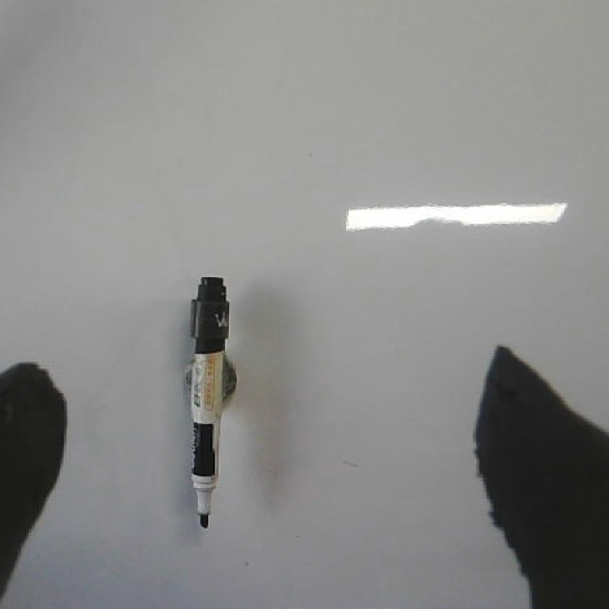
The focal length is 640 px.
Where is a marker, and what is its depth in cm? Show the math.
Pixel: (210, 309)
Edge pixels: (210, 277), (210, 513)
Size in the image = 513 - 277 = 236 px
Real size ~ 13.2 cm
Depth = focal length * real size / size in the image = 640 * 13.2 / 236 = 35.8 cm
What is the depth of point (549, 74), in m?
0.373
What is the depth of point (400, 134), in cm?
37.8
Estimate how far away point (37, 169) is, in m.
0.387
